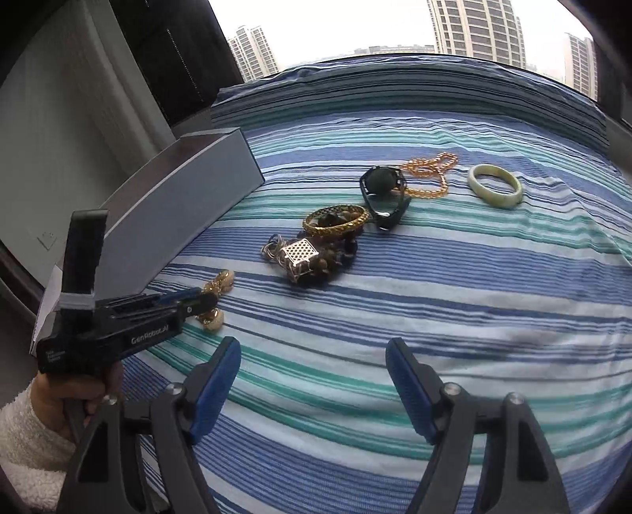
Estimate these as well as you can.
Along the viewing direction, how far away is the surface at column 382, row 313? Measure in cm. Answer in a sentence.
It's 18 centimetres away.

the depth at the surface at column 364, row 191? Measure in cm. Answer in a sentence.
The depth is 24 centimetres.

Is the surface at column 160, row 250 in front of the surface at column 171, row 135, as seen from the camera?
Yes

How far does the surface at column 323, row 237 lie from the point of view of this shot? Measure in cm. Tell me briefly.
About 22 centimetres.

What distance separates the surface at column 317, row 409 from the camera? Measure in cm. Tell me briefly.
Maybe 15 centimetres.

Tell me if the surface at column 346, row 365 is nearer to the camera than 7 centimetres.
No

